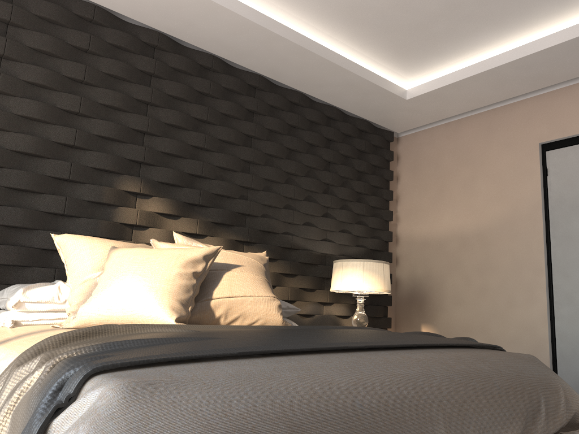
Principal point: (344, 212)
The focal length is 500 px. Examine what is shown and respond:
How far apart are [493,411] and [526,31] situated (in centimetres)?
281

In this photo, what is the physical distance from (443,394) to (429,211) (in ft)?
10.8

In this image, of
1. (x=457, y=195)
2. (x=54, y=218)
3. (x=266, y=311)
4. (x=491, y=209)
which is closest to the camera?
(x=266, y=311)

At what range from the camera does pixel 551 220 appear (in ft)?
12.6

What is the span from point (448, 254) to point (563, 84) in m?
1.67

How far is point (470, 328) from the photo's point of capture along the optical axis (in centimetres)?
412

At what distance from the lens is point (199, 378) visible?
106cm

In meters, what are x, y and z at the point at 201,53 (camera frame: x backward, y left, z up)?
(-3.50, 1.01, 1.12)

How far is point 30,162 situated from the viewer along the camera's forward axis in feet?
8.84

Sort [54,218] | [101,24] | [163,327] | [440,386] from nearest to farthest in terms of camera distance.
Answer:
[440,386], [163,327], [54,218], [101,24]

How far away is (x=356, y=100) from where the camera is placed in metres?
4.25

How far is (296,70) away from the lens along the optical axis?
12.3ft

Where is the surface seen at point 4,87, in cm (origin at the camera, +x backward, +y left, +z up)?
(-262, 179, 66)

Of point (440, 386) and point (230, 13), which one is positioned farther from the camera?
point (230, 13)

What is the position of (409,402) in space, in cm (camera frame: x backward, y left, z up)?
(-130, -17, -50)

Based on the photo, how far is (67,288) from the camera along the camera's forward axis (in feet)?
7.67

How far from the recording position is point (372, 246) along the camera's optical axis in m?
4.50

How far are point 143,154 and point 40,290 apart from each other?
1.12 meters

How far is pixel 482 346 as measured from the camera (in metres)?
2.05

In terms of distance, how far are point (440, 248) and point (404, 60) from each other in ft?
5.47

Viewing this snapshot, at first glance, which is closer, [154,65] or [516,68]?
[154,65]

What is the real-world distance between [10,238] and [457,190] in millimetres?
3335

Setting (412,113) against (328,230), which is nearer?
(328,230)
